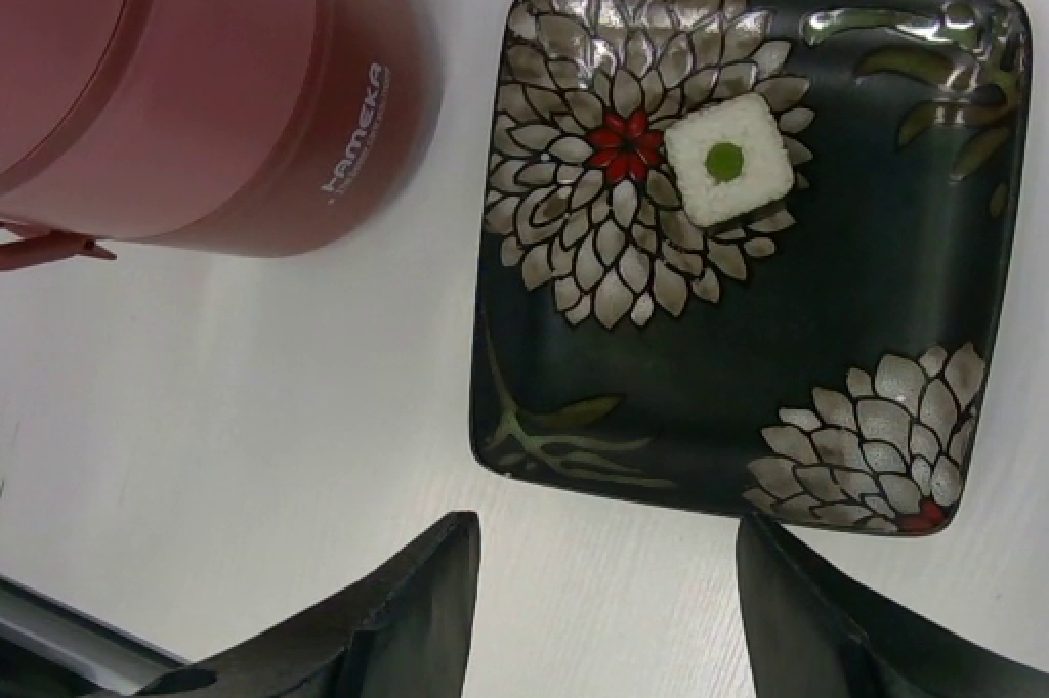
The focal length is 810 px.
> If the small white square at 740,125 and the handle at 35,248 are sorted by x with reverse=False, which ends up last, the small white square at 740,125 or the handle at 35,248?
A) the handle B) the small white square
B)
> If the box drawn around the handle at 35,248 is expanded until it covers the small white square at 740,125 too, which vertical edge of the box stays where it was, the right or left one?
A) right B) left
B)
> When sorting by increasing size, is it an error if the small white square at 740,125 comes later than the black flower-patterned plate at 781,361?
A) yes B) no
A)
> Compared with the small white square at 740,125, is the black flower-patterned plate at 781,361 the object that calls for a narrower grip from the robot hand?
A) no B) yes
A)
